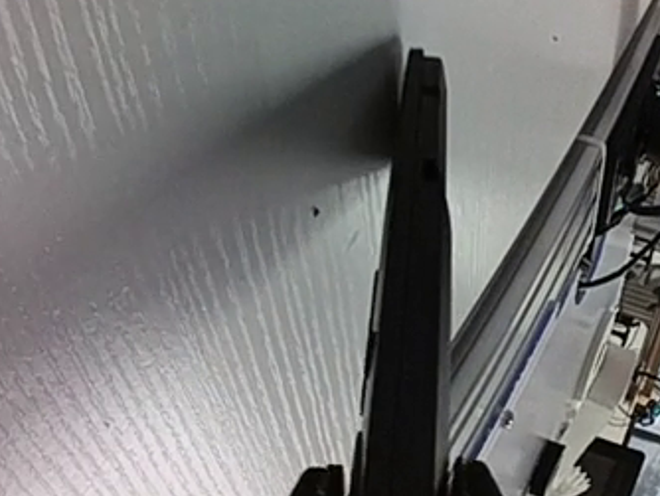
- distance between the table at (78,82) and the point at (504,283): 27 cm
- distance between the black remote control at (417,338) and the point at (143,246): 5 cm
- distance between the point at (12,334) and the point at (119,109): 4 cm
